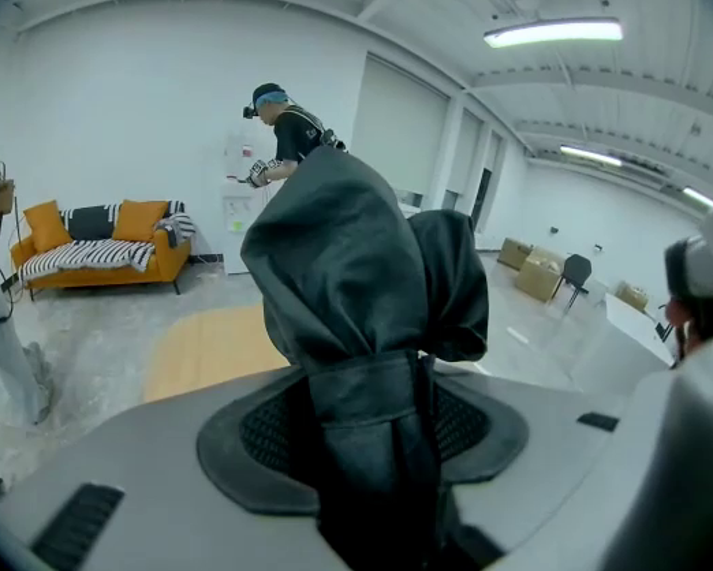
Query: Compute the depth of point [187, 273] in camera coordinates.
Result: ~60.3 in
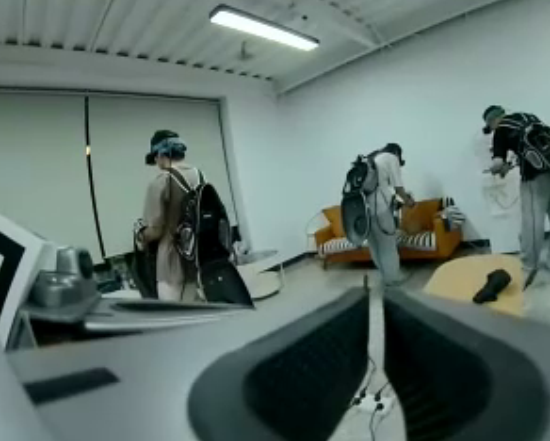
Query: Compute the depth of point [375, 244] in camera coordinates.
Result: ~95.4 in
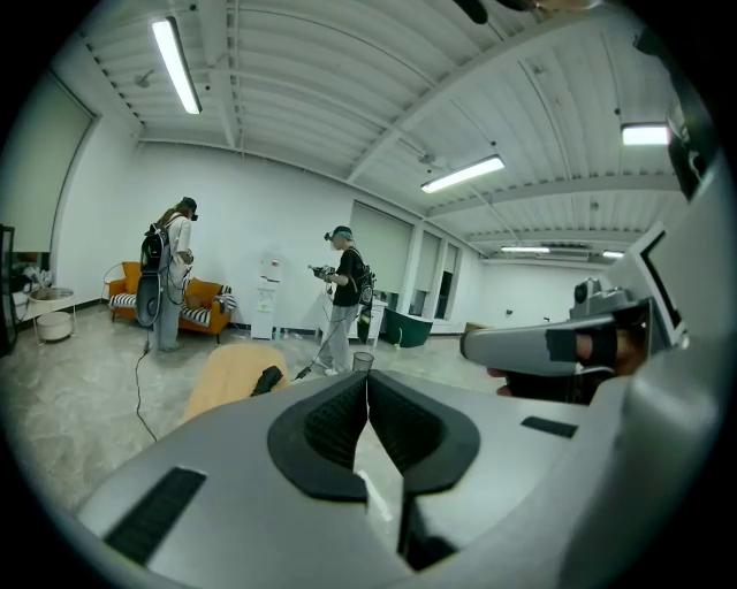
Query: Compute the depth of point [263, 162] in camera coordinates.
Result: ~77.6 in
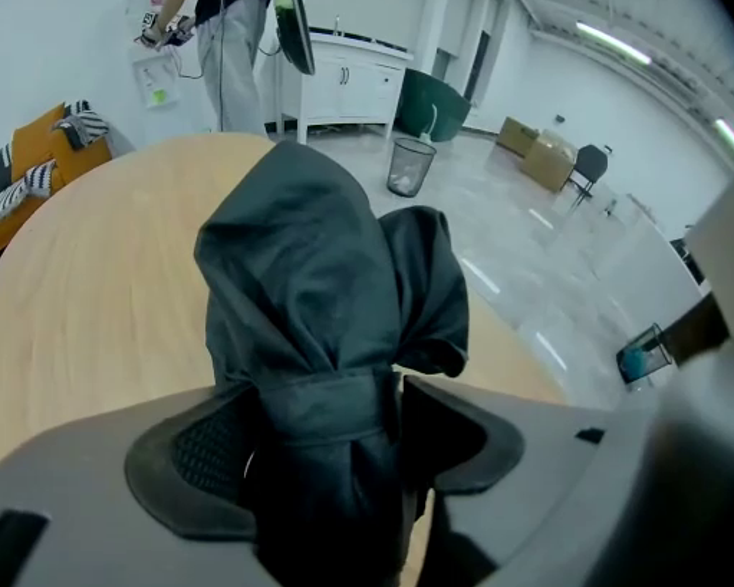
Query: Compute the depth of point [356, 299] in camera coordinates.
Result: ~3.9 in
